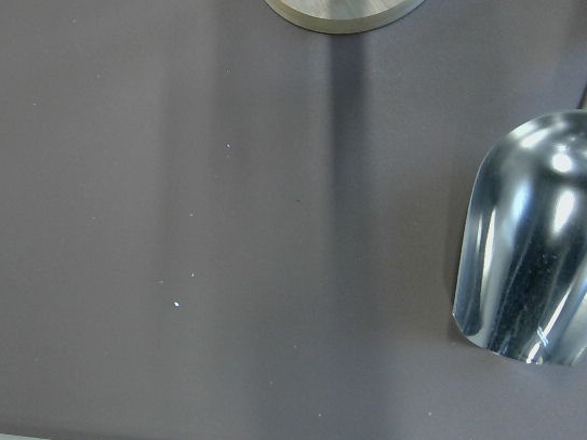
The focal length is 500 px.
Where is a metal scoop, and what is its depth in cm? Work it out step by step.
Location: (520, 302)
Edge pixels: (519, 127), (519, 359)
Span in the image = 359 − 127 = 232 px
Actual span ≈ 13.4 cm
Depth = focal length × actual span / span in the image = 500 × 13.4 / 232 = 28.9 cm
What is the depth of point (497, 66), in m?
0.334
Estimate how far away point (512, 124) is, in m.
0.326
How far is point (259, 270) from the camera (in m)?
0.346
